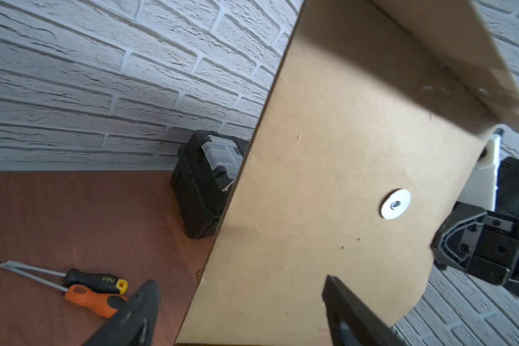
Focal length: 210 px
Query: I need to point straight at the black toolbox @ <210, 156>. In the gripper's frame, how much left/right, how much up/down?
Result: left by 0.072 m, then down by 0.093 m
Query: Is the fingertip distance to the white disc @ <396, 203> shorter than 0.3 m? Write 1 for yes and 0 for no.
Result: 1
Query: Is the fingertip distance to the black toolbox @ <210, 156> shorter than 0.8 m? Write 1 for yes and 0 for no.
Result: 1
